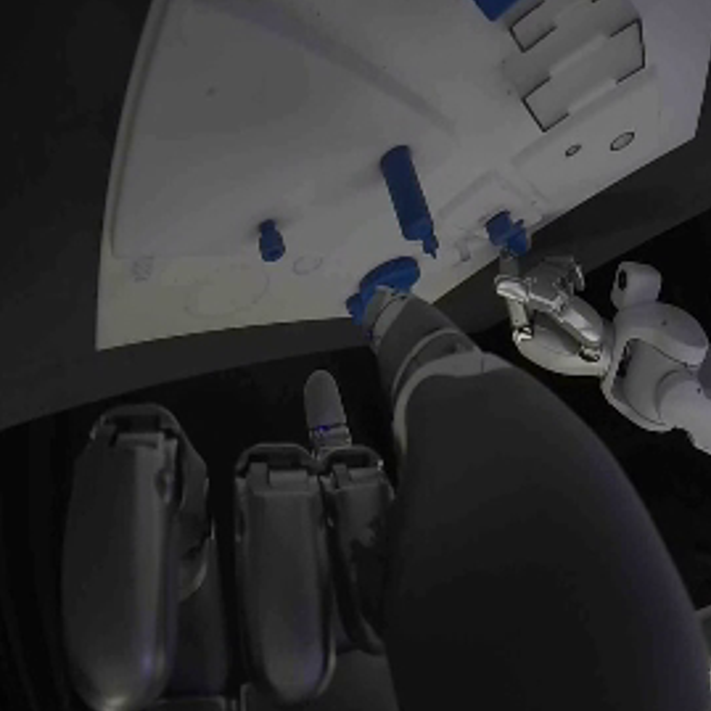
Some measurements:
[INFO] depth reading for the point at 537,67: 5.4 inches.
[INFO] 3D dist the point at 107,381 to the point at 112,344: 2.6 inches.
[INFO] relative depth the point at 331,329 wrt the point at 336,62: 12.1 inches.
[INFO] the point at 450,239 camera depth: 12.3 inches.
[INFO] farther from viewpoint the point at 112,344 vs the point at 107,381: The point at 107,381.
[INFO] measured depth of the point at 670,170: 11.8 inches.
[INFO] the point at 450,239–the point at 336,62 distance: 8.4 inches.
